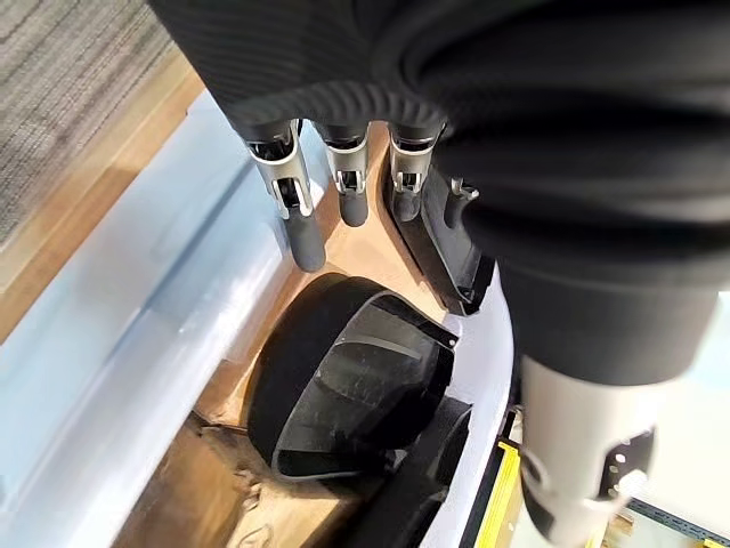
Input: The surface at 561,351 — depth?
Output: 6.2 centimeters
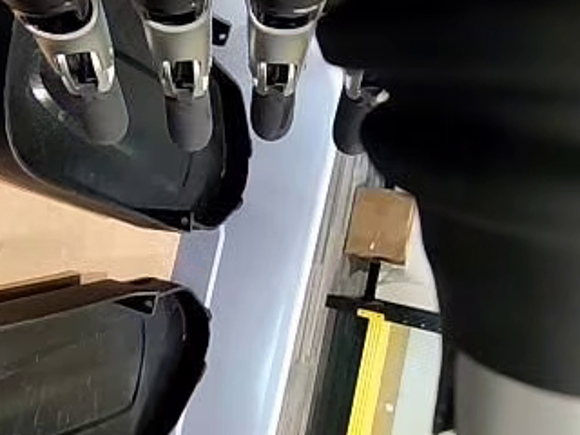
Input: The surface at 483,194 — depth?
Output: 5.7 centimeters
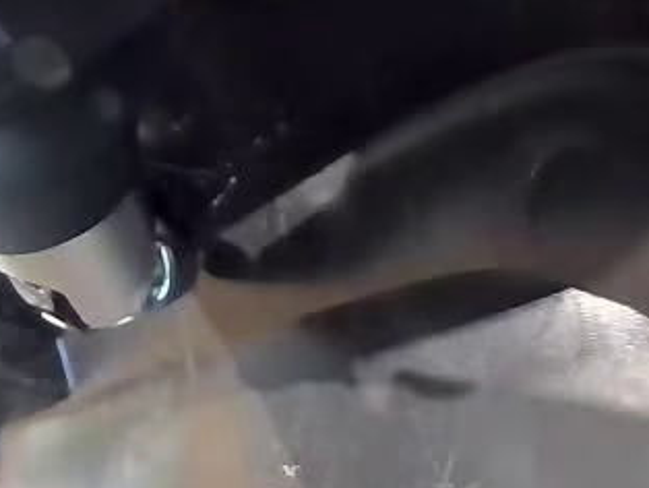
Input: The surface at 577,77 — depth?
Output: 11.3 centimeters
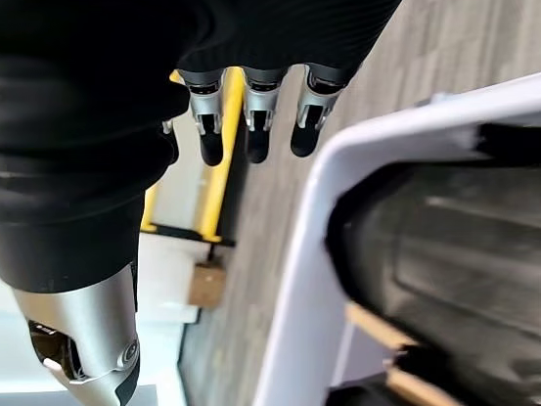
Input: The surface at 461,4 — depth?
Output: 73.6 centimeters
